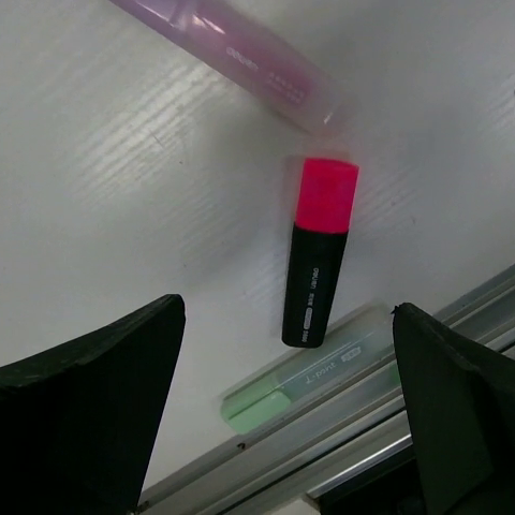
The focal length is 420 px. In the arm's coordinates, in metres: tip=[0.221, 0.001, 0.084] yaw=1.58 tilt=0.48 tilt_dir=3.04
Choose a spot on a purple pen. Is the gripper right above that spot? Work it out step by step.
Purple pen: at (235, 45)
Where the gripper would land: (284, 236)
Error right in the picture ≈ -0.018 m
Error up in the picture ≈ 0.088 m
Picture right, in the arm's axes = (cos(yaw), sin(yaw)) = (cos(1.58), sin(1.58)) = (-0.009, 1.000)
Picture up, in the arm's axes = (-sin(yaw), cos(yaw)) = (-1.000, -0.009)
Move = error right × picture right + error up × picture up = -0.018 × (-0.009, 1.000) + 0.088 × (-1.000, -0.009) = (-0.088, -0.019) m
New position = tip + move = (0.221, 0.001) + (-0.088, -0.019) = (0.133, -0.018) m
Distance to move = √((-0.088)² + (-0.019)²) = 0.090 m
Lined up (within 0.02 m)? 0.090 ≥ 0.02, so no
